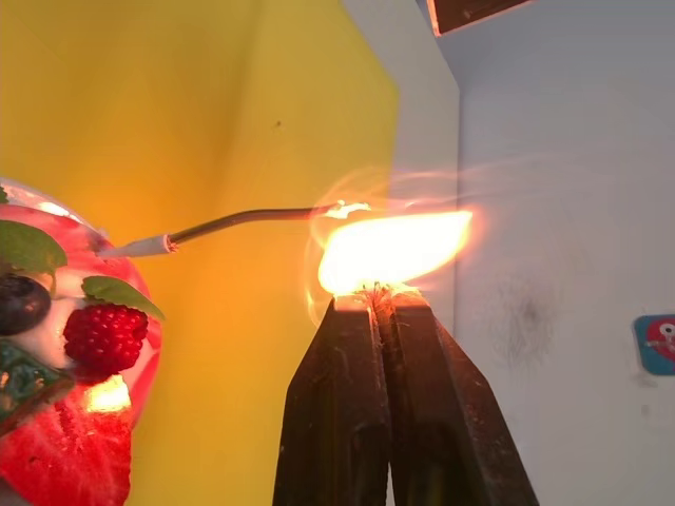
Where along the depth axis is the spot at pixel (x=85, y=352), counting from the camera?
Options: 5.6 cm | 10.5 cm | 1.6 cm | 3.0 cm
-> 10.5 cm
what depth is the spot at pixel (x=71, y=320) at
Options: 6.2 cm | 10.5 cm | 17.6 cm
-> 10.5 cm
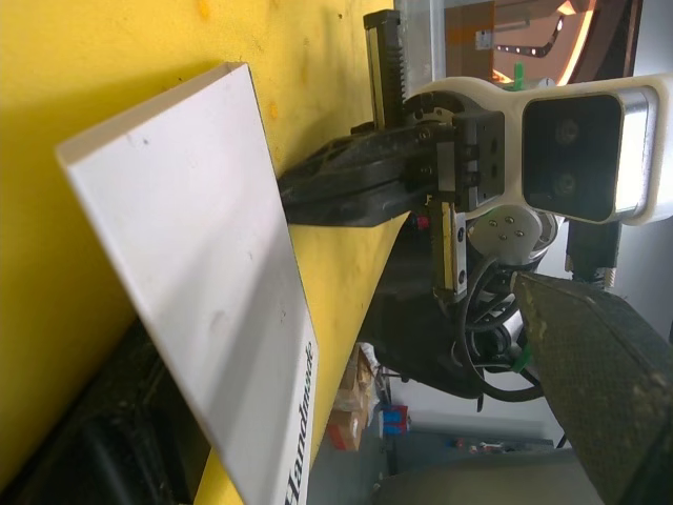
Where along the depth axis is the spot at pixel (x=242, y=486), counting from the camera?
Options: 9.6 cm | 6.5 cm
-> 6.5 cm
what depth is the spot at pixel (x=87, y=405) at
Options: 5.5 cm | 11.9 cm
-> 5.5 cm
